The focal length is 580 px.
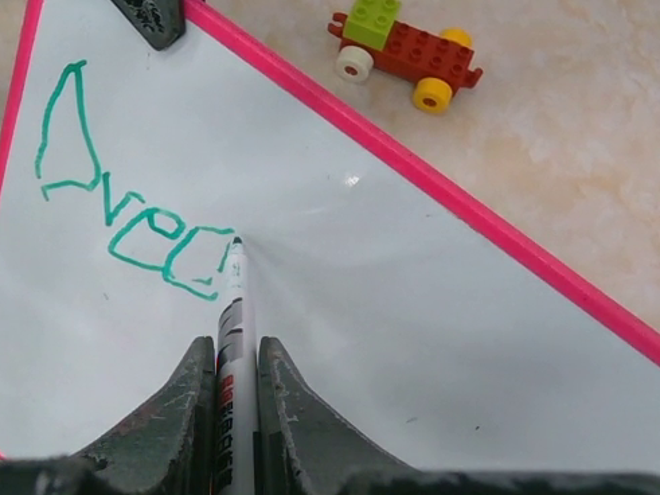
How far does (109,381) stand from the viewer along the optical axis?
266mm

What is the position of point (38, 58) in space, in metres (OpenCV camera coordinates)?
(-0.106, -0.069, 0.201)

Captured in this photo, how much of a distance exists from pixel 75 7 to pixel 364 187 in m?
0.11

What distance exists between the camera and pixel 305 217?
0.642ft

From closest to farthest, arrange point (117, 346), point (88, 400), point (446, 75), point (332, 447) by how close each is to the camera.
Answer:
1. point (332, 447)
2. point (117, 346)
3. point (88, 400)
4. point (446, 75)

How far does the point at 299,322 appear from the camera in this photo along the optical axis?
8.36 inches

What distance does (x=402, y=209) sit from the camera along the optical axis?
182mm

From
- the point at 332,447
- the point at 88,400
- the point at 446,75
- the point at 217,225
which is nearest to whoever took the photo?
the point at 332,447

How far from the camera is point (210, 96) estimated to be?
189 mm

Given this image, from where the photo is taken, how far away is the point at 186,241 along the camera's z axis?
21.5 centimetres

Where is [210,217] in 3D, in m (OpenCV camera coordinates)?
(-0.044, -0.011, 0.209)

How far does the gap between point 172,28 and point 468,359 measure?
0.458 ft

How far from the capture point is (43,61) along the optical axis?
0.660 ft

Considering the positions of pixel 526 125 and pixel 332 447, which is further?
pixel 526 125

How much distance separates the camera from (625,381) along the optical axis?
0.18m

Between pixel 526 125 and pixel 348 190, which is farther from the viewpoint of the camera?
pixel 526 125

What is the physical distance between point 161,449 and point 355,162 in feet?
0.41

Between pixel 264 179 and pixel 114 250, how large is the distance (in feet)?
0.26

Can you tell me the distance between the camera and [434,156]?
1.498ft

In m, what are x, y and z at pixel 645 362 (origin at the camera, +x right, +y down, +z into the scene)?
(0.090, 0.033, 0.177)

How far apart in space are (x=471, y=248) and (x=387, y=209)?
0.03 m

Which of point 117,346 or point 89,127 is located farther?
point 117,346

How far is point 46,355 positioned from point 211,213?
0.445ft
